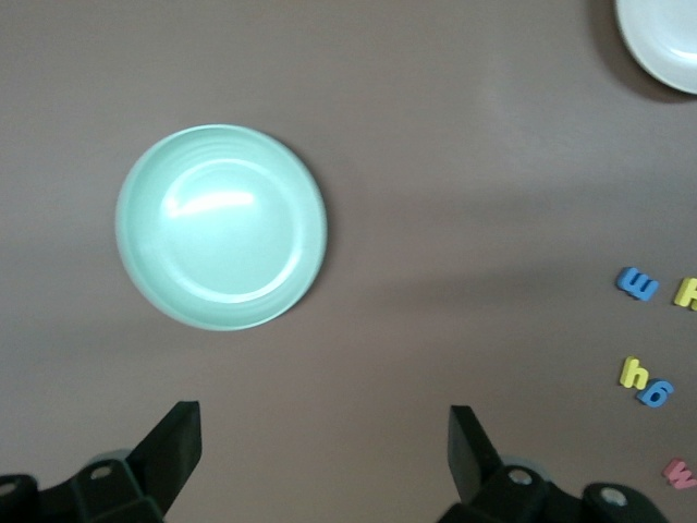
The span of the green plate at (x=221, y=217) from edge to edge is 202 millimeters.
